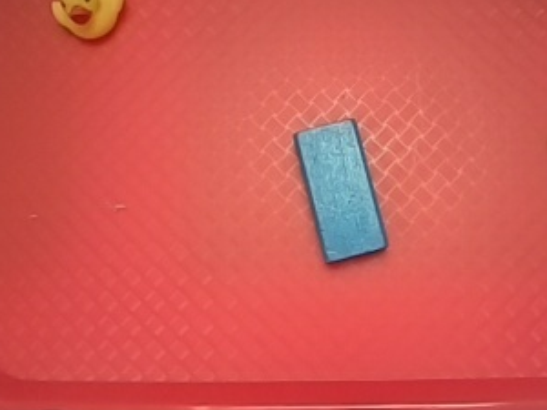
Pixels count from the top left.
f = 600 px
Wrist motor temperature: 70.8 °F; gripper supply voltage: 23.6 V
1. What distance is the blue block @ (340, 192) from the camera at? I need it in centimeters. No need to be exact.
roughly 28cm
2. Estimate how far from the lens point (144, 254) is. I need it in centimeters. No need to be exact.
roughly 30cm
3. How far does the camera sit from point (247, 270)? I need it in centimeters. No need to be exact.
roughly 29cm
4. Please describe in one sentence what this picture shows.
The picture shows a blue rectangular block lying on a textured red tray, with part of a yellow rubber duck visible at the upper left edge.
5. Camera distance of point (336, 235)? I need it in centimeters. No need to be exact.
roughly 28cm
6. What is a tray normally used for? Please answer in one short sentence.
A tray is normally used for holding or carrying items.
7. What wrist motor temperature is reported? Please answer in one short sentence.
The reported wrist motor temperature is 70.8 °F.
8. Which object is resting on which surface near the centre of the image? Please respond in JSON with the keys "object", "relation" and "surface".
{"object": "blue block", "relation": "on", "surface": "red tray"}
